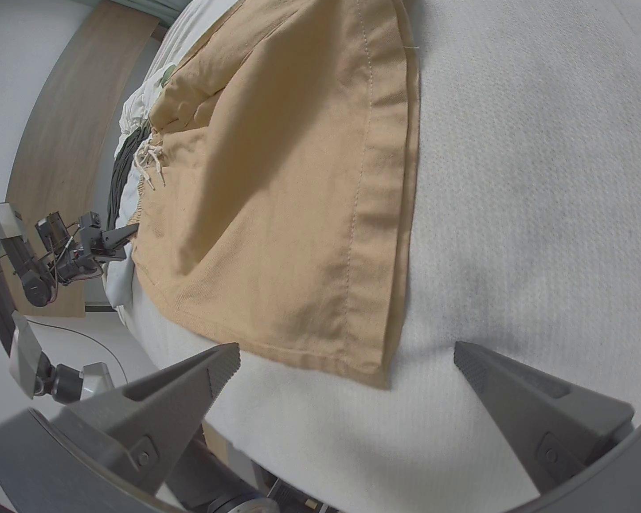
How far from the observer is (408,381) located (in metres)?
0.089

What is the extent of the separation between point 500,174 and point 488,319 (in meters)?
0.055

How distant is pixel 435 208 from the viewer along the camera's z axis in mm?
82

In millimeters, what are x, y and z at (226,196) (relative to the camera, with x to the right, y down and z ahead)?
(-69, -42, 159)

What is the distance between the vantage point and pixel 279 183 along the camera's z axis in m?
0.139

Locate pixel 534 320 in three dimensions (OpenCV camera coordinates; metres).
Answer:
(0.074, 0.025, 0.059)

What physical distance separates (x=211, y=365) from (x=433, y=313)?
0.278 ft

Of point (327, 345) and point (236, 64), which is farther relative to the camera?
point (236, 64)

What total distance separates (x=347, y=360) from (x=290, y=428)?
0.244 feet

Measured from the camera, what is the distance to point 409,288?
8.9 cm

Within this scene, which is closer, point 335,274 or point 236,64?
point 335,274

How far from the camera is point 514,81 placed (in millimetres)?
57

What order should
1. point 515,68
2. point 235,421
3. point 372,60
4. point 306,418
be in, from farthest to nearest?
1. point 235,421
2. point 306,418
3. point 372,60
4. point 515,68

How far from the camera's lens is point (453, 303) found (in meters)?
0.078

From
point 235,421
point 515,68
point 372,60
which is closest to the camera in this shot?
point 515,68

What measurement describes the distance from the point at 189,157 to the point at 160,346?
0.266 m

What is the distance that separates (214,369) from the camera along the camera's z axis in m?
0.077

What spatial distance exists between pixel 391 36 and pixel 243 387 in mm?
242

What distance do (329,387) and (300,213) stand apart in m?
0.095

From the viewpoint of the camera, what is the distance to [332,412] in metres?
0.112

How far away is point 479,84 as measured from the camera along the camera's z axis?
66 mm

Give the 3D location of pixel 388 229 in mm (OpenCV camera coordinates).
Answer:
(29, -11, 93)

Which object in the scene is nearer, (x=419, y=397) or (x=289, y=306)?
(x=419, y=397)
